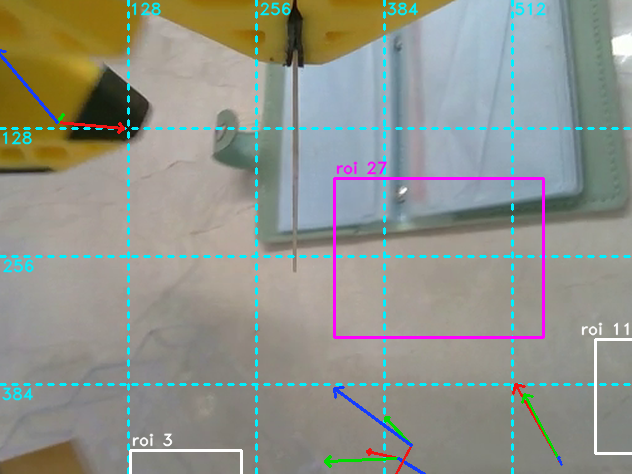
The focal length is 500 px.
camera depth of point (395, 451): 19.5 cm.
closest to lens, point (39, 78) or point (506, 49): Point (39, 78).
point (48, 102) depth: 14.7 cm.
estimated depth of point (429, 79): 20.5 cm.
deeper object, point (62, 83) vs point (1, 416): Point (1, 416).
